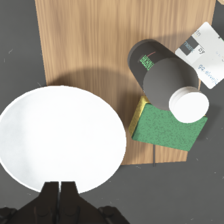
Query: What's the fingertip-to-target distance if the target is the bottle?
Result: 6.6 in.
Query: the hex key less than 6.2 in from the end effector fingertips
Result: No.
Query: From the wrist camera, does the sponge at (163, 127) show up left or right of the gripper?
Result: Right.
Query: Estimate how far the bowl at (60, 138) sits to the left or right of the gripper tips.
Result: Left: 0.8 in.
Query: By how much, and which way, is the card off to the side of the gripper?
Result: Right: 7.6 in.
